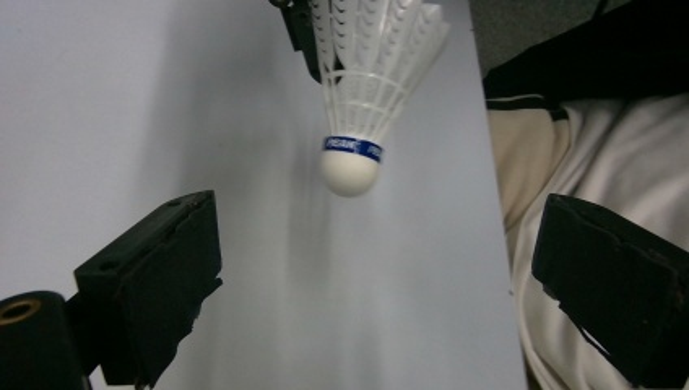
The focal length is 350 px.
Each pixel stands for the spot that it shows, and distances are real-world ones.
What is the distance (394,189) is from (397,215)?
1.8 cm

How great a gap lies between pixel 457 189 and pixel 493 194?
2.4cm

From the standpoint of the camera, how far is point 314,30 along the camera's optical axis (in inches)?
5.74

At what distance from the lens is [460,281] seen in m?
0.22

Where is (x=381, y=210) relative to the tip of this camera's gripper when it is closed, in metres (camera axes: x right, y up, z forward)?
(0.015, -0.002, 0.121)

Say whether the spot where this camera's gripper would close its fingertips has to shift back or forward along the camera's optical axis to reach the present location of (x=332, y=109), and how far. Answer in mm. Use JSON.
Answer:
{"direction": "forward", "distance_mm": 35}

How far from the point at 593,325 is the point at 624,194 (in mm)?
227

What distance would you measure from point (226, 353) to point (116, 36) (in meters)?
0.26

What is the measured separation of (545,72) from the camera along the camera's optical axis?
0.36 m

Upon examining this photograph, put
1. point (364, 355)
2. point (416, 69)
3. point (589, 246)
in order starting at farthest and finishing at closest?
1. point (364, 355)
2. point (416, 69)
3. point (589, 246)

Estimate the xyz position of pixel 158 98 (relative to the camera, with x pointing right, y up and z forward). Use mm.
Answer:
(-141, 74, 266)

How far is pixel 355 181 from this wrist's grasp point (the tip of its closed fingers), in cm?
3.3

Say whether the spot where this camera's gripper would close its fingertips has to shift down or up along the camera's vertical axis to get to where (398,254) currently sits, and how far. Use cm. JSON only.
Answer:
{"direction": "down", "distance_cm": 3.0}

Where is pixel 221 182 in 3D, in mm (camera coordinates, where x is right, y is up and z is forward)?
(-85, 9, 243)

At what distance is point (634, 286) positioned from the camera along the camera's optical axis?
0.07 meters

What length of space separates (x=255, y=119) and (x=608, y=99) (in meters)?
0.32

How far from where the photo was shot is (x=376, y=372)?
8.02 inches

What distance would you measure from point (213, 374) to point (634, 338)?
207 mm

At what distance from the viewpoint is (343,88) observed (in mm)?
143

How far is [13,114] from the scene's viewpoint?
0.27 meters

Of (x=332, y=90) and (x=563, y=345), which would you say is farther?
(x=563, y=345)

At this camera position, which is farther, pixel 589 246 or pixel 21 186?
pixel 21 186

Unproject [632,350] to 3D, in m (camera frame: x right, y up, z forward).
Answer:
(0.054, -0.029, 0.066)

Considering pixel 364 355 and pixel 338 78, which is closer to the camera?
pixel 338 78

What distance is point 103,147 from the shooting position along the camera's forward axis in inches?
10.01

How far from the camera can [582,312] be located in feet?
0.25

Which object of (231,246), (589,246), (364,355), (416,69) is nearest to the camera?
(589,246)
